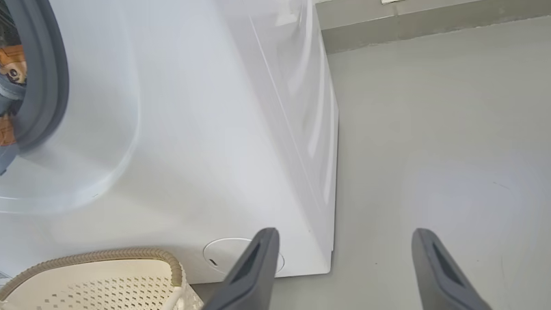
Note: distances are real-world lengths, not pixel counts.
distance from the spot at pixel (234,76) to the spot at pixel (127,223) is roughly 26.2 centimetres
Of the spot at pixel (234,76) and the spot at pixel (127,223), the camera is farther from the spot at pixel (127,223).
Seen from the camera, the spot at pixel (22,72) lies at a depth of 36.0 centimetres.
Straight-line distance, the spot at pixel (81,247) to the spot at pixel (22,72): 24.7 centimetres.
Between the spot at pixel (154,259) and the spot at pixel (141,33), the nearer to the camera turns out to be the spot at pixel (141,33).
